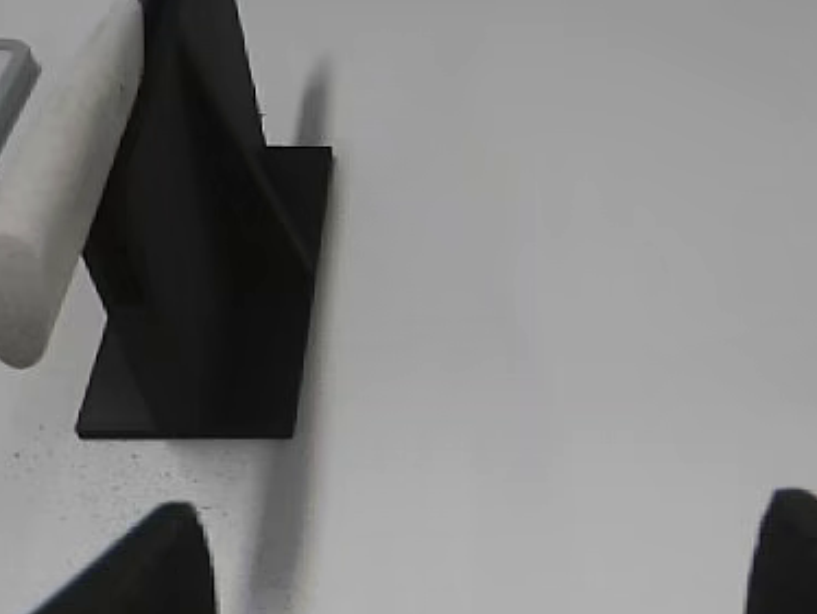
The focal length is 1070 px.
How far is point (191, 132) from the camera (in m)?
0.358
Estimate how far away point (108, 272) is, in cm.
32.0
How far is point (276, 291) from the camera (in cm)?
42.7
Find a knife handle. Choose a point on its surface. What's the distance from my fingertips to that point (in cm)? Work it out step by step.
Where the fingertips would meet: at (488, 582), depth ≈ 12.1 cm
Knife handle: at (40, 217), depth ≈ 25.1 cm
Ahead = object depth - fingertip depth = 25.1 - 12.1 = 13.0 cm
Right of the fingertips ≈ -10.5 cm
Down from the fingertips ≈ -5.8 cm
Straight-line distance = √(ahead² + right² + down²) = √(13.0² + (-10.5)² + (-5.8)²) = 17.7 cm
